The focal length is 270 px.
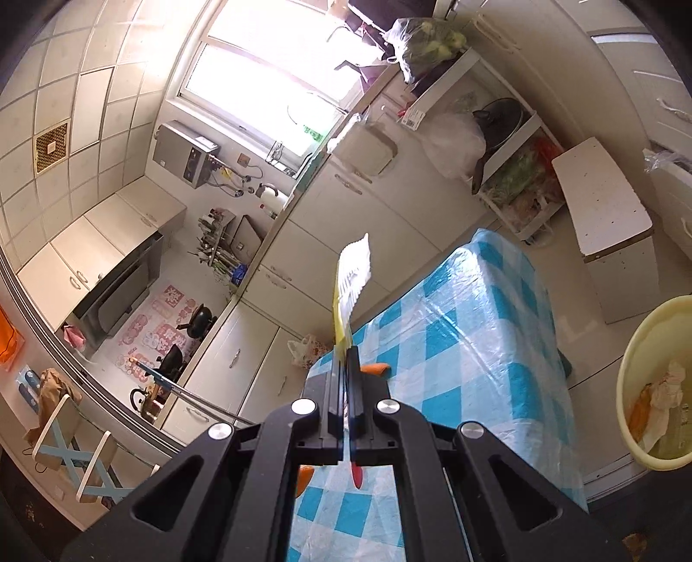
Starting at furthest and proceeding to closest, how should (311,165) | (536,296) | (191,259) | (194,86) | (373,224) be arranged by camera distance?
(191,259) > (194,86) > (373,224) > (311,165) > (536,296)

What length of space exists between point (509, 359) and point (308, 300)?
143.5cm

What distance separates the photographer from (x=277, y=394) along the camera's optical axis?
149.9 centimetres

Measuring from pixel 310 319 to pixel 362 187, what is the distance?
3.052ft

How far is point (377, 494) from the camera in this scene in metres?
0.23

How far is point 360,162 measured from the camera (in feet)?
2.92

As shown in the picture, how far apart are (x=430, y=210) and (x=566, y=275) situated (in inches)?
24.90

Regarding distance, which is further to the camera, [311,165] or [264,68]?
[264,68]

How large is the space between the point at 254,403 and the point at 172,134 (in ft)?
6.27

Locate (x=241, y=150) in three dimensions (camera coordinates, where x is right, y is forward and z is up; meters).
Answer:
(-0.733, 1.583, 0.982)

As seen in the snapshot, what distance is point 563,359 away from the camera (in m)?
0.43

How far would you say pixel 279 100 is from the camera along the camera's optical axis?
139.9 centimetres

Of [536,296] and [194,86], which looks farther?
[194,86]

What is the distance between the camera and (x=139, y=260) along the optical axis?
1.43 m

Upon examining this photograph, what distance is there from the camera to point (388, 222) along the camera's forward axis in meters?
1.16

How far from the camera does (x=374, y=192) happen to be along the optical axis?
42.36 inches

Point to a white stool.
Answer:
(605, 203)

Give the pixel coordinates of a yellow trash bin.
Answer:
[657, 384]

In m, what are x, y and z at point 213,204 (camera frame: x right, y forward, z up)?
(-1.076, 1.886, 0.693)
